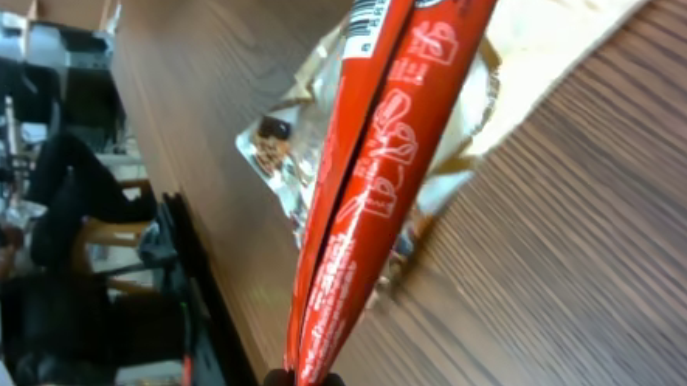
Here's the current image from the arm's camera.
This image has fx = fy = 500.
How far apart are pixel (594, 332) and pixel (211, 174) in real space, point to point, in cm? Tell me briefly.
36.6 cm or so.
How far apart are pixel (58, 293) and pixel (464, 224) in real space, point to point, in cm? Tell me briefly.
31.2 cm or so.
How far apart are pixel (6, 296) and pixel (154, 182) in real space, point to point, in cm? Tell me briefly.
27.6 cm or so.
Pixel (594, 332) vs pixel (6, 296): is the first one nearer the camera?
yes
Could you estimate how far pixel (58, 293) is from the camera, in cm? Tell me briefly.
I'd say 36.9 cm.
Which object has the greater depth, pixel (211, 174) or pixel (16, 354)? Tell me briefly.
Pixel (211, 174), by depth.
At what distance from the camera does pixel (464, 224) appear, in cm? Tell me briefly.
Its depth is about 23.8 cm.
